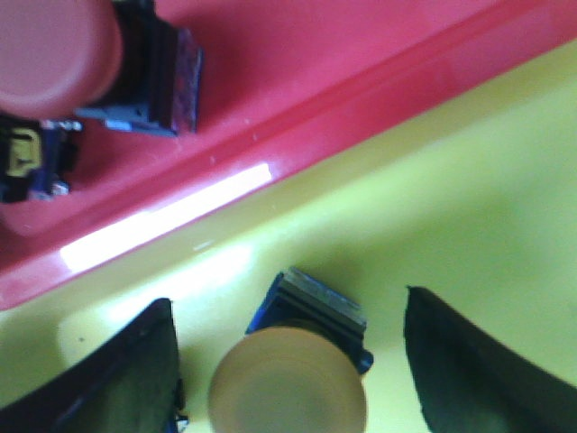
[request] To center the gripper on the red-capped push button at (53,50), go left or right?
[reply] left
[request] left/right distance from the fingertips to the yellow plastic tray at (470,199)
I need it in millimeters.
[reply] right by 67 millimeters
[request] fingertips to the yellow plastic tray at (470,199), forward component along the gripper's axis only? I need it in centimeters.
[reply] ~6.2 centimeters
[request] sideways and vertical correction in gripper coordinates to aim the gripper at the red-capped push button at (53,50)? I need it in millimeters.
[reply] left by 54 millimeters and up by 68 millimeters
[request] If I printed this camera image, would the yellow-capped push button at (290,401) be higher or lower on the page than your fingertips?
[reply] lower
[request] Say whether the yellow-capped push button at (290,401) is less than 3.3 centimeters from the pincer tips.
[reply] yes
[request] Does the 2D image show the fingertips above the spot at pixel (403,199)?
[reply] no
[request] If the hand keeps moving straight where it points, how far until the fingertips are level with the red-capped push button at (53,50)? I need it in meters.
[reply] ~0.006 meters
